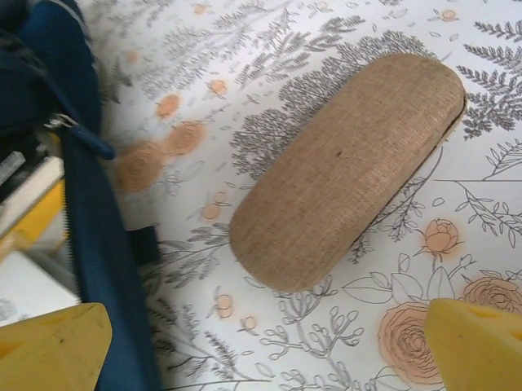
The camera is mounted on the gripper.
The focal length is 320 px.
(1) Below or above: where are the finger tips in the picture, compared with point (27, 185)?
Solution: below
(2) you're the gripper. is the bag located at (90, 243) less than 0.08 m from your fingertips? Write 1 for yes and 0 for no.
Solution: 0
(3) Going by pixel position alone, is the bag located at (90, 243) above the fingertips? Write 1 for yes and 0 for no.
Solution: 1
